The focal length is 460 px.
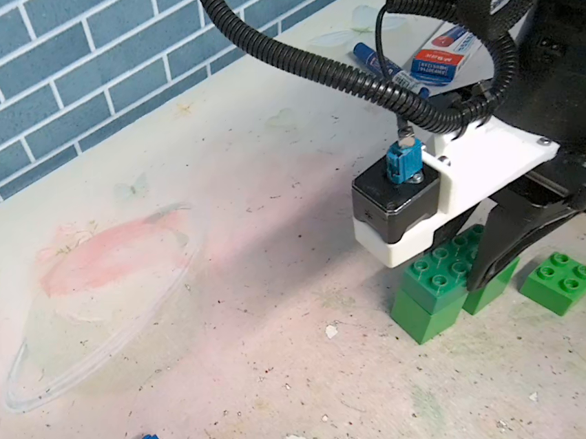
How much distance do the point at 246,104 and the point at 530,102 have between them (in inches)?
14.86

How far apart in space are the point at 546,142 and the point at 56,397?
368 mm

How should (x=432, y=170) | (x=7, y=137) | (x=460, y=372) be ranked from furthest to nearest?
(x=7, y=137), (x=460, y=372), (x=432, y=170)

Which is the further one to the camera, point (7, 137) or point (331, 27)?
point (331, 27)

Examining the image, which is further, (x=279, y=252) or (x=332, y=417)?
(x=279, y=252)

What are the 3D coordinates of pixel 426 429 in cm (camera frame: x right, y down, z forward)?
(8.8, 13.8, 34.2)

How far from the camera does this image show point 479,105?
0.881ft

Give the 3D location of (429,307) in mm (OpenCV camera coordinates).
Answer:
(88, 60, 356)

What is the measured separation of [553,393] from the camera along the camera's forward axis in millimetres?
363

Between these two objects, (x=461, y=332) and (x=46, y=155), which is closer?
(x=461, y=332)

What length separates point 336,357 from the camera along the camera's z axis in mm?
378

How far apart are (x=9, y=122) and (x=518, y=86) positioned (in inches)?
19.62

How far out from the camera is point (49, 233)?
1.576 ft

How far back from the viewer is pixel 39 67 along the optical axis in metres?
0.516

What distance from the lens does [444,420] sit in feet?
1.139

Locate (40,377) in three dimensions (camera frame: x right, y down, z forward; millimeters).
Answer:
(-225, 130, 362)

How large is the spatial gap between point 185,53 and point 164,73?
0.036 metres

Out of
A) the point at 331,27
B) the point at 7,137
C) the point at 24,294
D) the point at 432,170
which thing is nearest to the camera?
the point at 432,170

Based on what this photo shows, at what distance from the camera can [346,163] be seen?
52.9 cm

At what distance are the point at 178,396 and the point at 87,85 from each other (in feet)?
1.301

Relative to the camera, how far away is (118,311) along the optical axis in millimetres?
409

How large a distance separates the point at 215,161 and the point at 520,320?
0.320 meters

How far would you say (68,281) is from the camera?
17.12 inches
